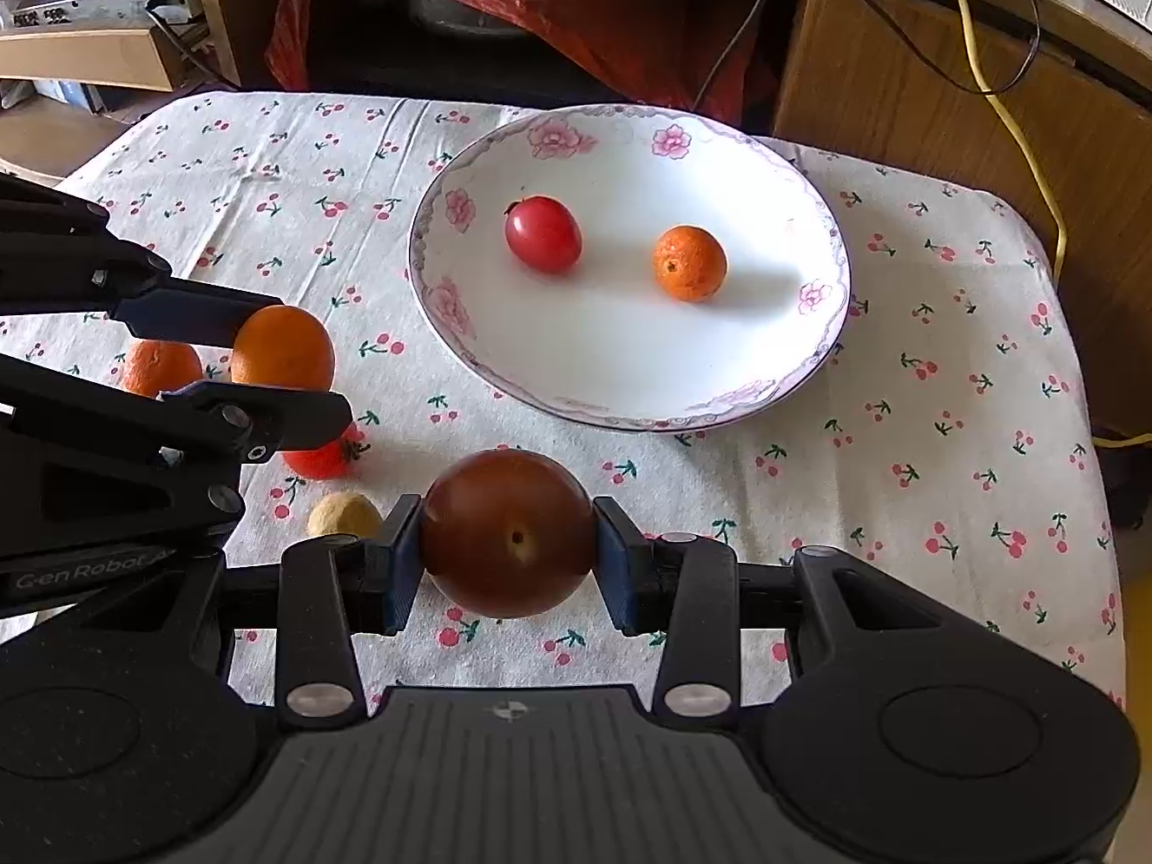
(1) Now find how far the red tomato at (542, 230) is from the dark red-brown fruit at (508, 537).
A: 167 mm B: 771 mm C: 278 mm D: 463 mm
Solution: A: 167 mm
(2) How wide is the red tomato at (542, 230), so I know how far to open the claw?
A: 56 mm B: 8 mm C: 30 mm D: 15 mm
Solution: C: 30 mm
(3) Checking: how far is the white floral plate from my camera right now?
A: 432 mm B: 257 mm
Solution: B: 257 mm
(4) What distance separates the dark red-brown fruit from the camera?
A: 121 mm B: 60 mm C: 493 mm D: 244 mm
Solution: A: 121 mm
